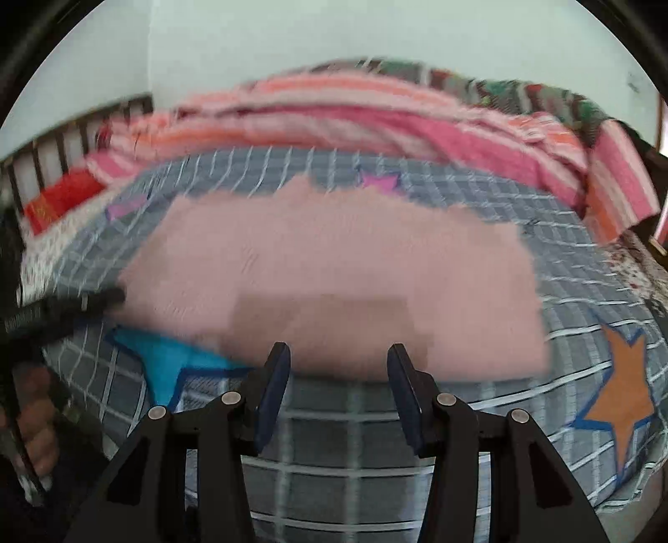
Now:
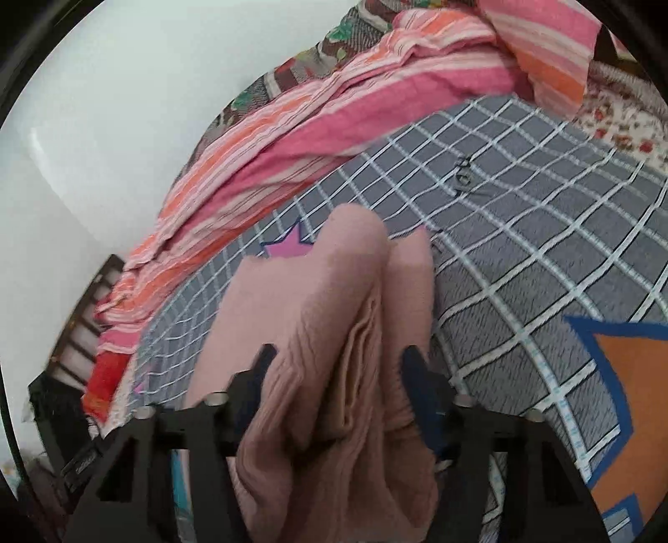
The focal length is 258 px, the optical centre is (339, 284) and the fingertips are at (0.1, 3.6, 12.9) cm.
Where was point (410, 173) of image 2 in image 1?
[496, 204]
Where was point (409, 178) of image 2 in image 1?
[495, 207]
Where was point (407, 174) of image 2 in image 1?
[494, 203]
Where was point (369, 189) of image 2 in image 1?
[466, 193]
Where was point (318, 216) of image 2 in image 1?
[417, 182]
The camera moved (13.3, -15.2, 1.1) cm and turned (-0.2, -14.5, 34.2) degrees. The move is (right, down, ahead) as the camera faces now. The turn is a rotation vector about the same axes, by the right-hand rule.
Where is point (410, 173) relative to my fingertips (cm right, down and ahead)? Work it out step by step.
Match in image 1: (496, 204)
Lens distortion: too large to triangulate
Depth: about 28.0 cm
Right of the camera: about 8.6 cm
Down from the camera: about -13.3 cm
Offset = (right, down, depth) - fingertips = (8.6, -13.3, 28.0) - (0.1, 3.6, 12.9) = (8.5, -16.9, 15.1) cm
Between the fingers? no
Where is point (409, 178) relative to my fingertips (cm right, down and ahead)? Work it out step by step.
Match in image 1: (495, 207)
Lens distortion: too large to triangulate
Depth: about 27.7 cm
Right of the camera: about 8.3 cm
Down from the camera: about -12.4 cm
Offset = (right, down, depth) - fingertips = (8.3, -12.4, 27.7) - (0.1, 3.6, 12.9) = (8.2, -16.0, 14.8) cm
Between the fingers? no
